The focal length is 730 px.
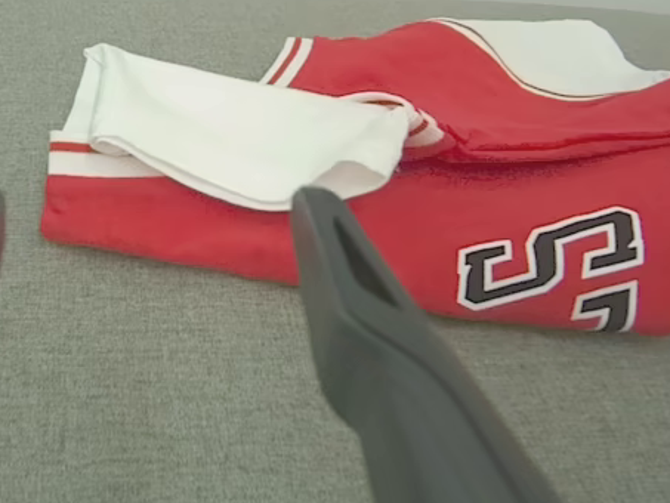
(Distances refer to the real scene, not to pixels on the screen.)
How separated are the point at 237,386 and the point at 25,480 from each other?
6.9cm

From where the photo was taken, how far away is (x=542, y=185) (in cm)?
29.4

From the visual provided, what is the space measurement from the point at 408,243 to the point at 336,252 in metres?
0.175

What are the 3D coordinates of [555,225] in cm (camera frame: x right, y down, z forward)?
(7.3, -1.0, 27.8)

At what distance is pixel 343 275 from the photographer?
0.299ft

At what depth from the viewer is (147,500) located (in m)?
0.205

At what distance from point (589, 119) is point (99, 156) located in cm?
19.6

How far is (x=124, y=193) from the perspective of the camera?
0.812ft

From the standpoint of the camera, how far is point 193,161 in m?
0.253

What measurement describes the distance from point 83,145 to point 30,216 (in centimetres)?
3.4

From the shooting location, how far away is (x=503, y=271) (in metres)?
0.267

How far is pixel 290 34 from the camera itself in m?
0.416

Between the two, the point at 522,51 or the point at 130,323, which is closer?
the point at 130,323

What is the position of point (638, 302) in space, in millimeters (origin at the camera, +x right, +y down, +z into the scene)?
(97, 15, 275)

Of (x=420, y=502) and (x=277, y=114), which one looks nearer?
(x=420, y=502)

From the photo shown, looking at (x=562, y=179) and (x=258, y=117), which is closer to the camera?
(x=258, y=117)

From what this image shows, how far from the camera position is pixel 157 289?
247 millimetres

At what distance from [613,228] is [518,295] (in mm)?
42

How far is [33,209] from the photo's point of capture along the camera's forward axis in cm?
25.5

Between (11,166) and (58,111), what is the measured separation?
4.3 centimetres

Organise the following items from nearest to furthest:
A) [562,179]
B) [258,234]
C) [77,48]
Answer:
[258,234] → [562,179] → [77,48]

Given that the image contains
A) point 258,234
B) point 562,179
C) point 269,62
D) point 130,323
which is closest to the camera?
point 130,323

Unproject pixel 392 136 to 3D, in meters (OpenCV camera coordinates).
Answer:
(0.019, -0.040, 0.264)
